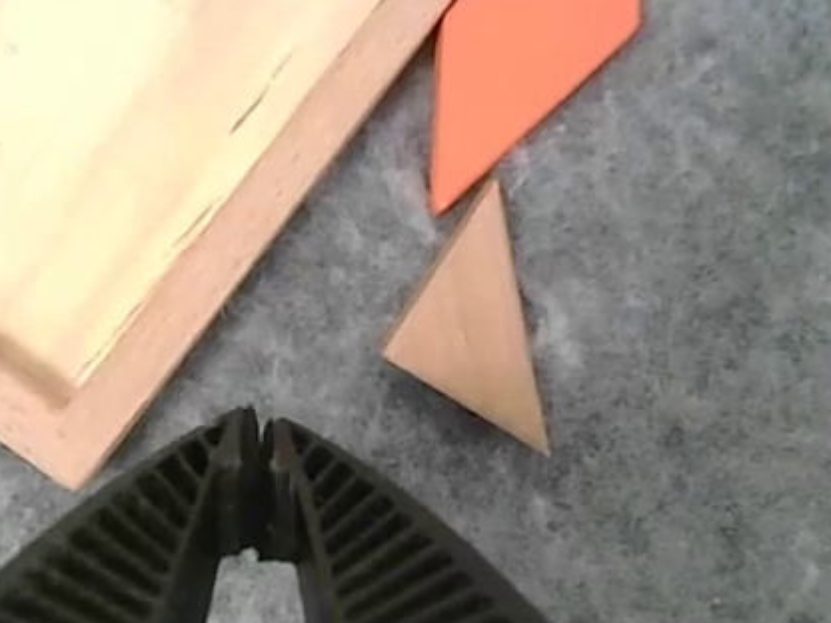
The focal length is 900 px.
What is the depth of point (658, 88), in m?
0.165
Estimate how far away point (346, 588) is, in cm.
9.5
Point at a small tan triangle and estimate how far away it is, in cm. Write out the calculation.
Location: (460, 338)
Endpoints: (387, 340), (523, 315)
Apparent size = sqrt((523 - 387)**2 + (340 - 315)**2) = 138 px
Physical size ~ 2.3 cm
Depth = focal length * physical size / apparent size = 900 * 2.3 / 138 = 15.0 cm
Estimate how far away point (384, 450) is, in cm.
15.8
